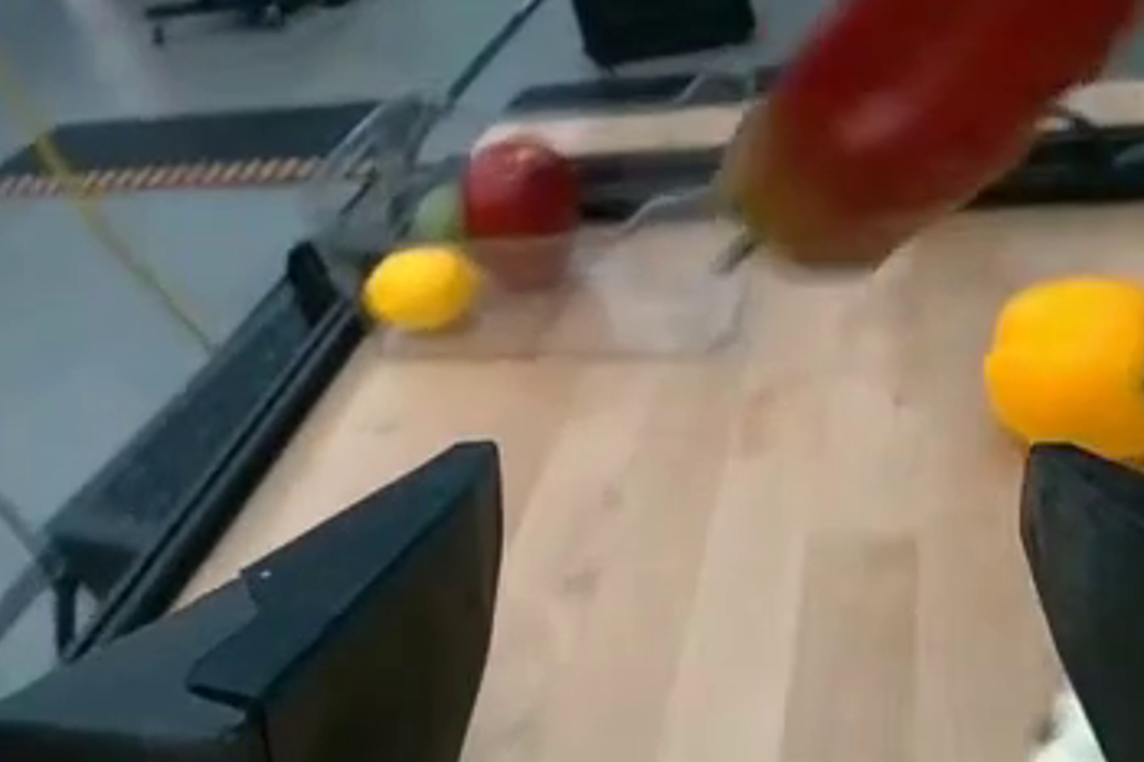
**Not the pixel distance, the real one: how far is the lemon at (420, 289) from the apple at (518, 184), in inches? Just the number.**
3

